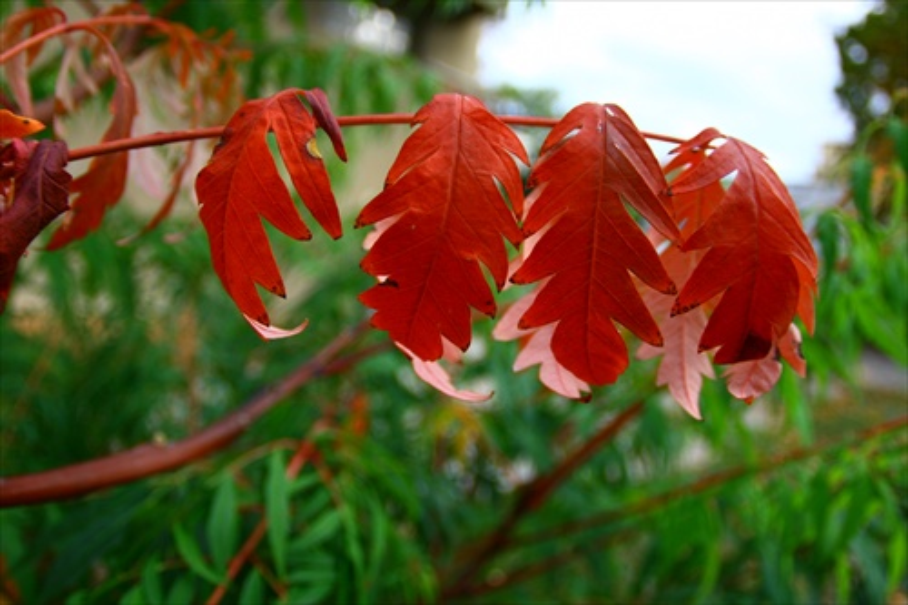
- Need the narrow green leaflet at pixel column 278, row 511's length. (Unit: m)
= 0.056
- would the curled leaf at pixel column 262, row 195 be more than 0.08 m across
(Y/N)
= N
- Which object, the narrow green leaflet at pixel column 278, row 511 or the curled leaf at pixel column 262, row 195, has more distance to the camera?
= narrow green leaflet
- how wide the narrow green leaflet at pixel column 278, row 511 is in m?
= 0.010
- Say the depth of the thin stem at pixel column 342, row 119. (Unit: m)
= 0.438
